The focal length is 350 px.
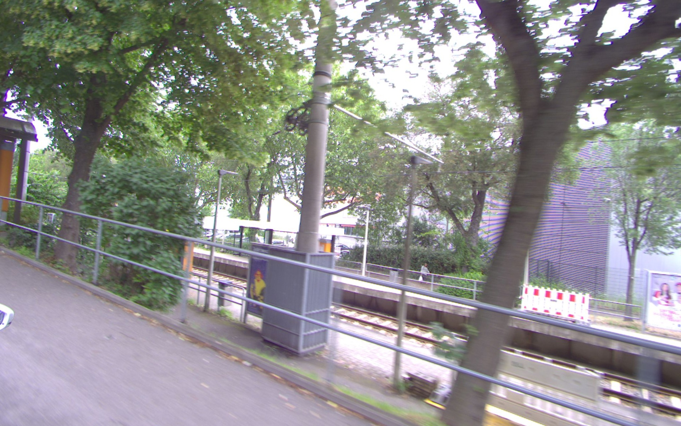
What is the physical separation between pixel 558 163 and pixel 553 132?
25 cm

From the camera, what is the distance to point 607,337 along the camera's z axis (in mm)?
11248

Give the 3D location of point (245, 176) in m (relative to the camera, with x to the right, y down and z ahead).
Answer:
(-10.75, -4.96, 38.91)

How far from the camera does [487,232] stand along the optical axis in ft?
106

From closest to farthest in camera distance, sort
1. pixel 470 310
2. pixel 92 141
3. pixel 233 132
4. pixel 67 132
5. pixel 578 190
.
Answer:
pixel 92 141, pixel 233 132, pixel 470 310, pixel 67 132, pixel 578 190

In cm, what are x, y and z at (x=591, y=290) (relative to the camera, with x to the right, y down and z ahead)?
(1823, 480, 2554)

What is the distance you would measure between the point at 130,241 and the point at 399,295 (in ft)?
41.2

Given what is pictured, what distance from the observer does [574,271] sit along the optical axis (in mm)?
26786

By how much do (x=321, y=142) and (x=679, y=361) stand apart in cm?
1193

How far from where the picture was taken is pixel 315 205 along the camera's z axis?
7.81 meters

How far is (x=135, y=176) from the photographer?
206 inches

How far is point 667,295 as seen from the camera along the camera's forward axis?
1202 centimetres

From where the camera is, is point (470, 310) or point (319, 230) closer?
point (319, 230)

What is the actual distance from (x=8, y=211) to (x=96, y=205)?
186 inches

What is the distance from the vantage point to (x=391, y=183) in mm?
23189

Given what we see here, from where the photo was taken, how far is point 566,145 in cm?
289

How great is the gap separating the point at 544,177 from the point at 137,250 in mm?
5254

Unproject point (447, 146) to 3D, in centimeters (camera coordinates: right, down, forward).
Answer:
(189, -131, 626)

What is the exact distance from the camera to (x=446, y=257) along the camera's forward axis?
28736mm

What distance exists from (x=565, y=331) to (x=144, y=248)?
12963mm

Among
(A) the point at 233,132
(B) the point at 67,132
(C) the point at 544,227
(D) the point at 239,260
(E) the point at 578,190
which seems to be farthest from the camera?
(E) the point at 578,190

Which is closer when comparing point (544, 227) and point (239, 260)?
point (544, 227)

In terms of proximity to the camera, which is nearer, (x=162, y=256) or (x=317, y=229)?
(x=162, y=256)
